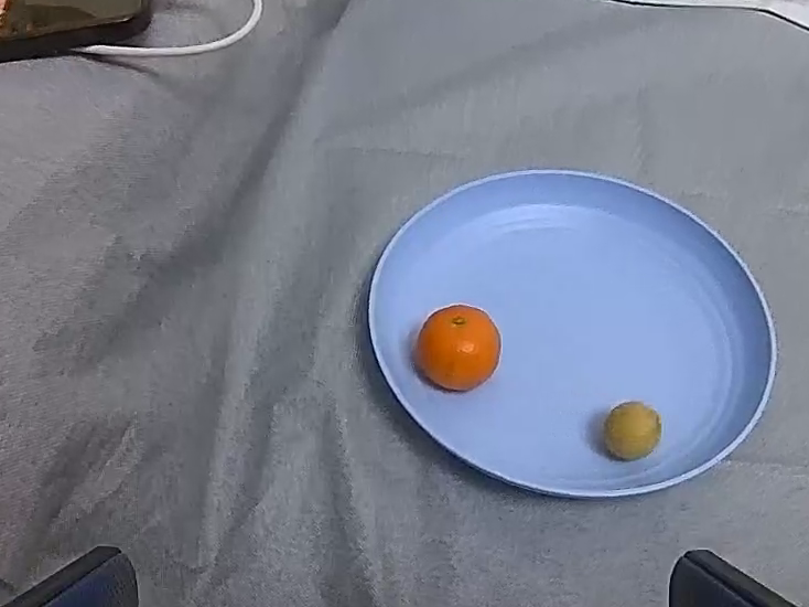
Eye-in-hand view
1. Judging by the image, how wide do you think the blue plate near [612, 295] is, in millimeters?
196 millimeters
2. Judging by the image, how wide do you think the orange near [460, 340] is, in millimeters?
38 millimeters
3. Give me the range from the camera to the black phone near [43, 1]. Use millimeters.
298 millimeters
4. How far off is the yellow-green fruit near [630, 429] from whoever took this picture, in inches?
13.6 inches
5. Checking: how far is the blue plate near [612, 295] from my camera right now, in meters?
0.411 meters
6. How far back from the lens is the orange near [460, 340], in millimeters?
364 millimeters
